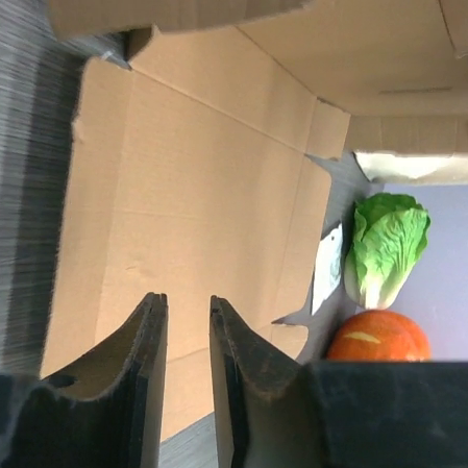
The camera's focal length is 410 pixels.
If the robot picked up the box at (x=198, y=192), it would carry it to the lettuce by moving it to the right in the frame.
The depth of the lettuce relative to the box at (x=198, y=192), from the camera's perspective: farther.
